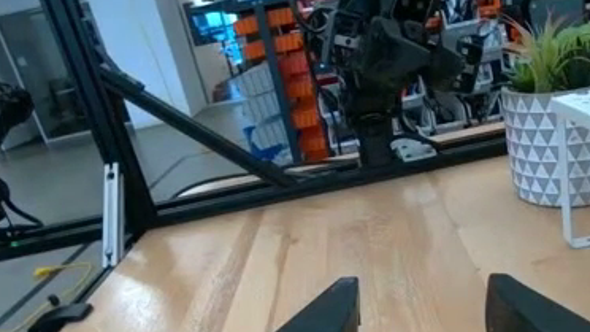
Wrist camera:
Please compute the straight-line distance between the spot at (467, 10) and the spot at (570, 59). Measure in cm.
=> 196.3
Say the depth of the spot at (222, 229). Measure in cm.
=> 71.5
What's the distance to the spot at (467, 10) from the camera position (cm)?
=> 228.1
